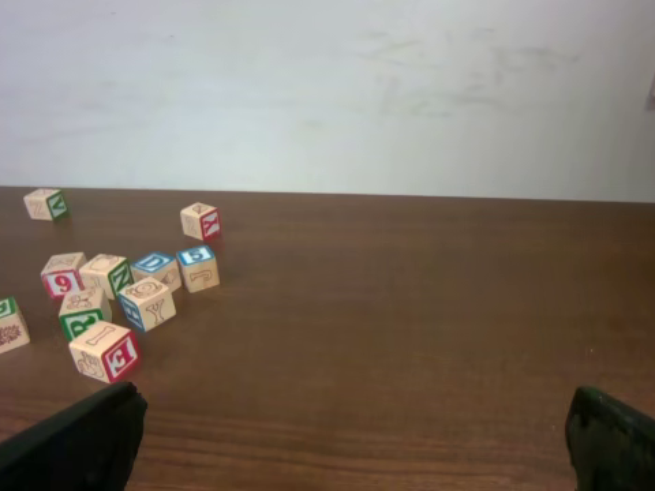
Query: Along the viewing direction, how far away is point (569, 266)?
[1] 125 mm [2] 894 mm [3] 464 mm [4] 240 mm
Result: 3
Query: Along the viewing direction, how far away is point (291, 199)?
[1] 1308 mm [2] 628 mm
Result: 2
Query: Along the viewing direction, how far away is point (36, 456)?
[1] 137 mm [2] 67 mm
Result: 2
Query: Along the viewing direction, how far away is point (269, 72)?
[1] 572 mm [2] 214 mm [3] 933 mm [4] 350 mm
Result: 1
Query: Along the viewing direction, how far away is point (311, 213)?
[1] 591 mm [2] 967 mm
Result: 1
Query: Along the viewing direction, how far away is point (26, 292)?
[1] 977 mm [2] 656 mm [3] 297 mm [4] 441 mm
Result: 4
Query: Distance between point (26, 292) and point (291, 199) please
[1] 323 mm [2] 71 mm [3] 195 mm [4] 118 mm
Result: 1
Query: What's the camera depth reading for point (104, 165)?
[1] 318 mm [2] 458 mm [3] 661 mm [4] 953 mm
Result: 3
